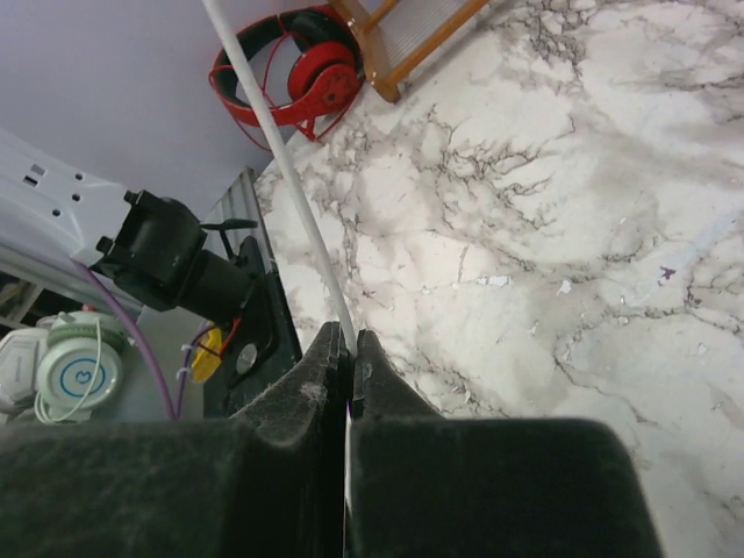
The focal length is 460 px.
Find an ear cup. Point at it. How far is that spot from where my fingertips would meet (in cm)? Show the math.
Where the fingertips would meet: pixel (357, 342), depth ≈ 14.9 cm
Ear cup: pixel (323, 55), depth ≈ 49.2 cm
Ahead = object depth − fingertip depth = 49.2 − 14.9 = 34.3 cm
Right of the fingertips ≈ -5.0 cm
Down from the fingertips ≈ -26.6 cm
Total distance = √(ahead² + right² + down²) = √(34.3² + (-5.0)² + (-26.6)²) = 43.7 cm
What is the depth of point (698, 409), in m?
0.172
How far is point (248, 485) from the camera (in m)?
0.043
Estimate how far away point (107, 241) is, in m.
0.364
